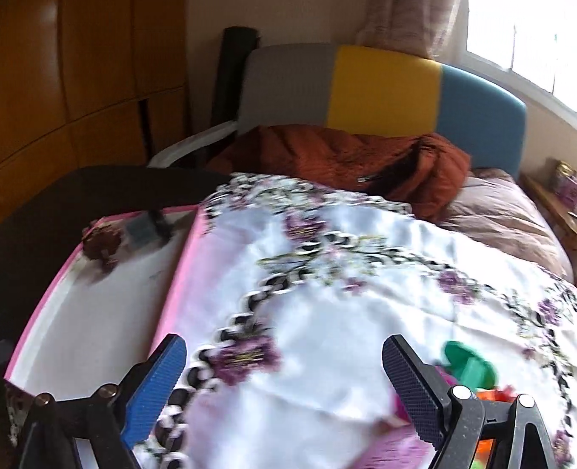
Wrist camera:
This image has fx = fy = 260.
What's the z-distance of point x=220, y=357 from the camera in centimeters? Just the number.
20.7
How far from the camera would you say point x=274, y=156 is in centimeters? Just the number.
69.8
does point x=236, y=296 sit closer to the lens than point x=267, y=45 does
Yes
